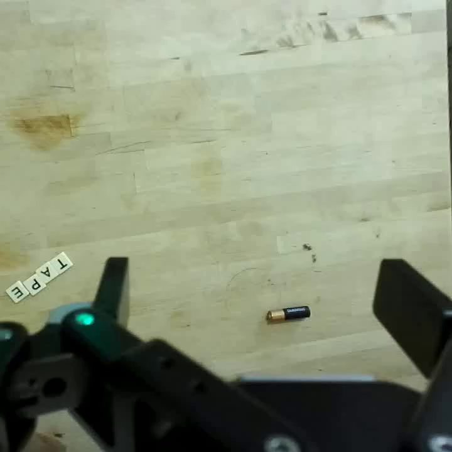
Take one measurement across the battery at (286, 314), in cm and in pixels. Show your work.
Real size ~ 5.3 cm
Edges: (266, 318), (309, 310)
Size in pixels = sqrt((309 - 266)**2 + (318 - 310)**2) = 44 px
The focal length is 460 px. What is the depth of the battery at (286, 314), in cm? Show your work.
Depth = focal length * real size / size in pixels = 460 * 5.3 / 44 = 55.4 cm
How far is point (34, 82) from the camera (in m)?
0.483
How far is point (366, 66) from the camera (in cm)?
52.9
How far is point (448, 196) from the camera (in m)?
0.565
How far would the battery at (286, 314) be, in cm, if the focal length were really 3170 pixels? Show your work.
Depth = focal length * real size / size in pixels = 3170 * 5.3 / 44 = 381.8 cm
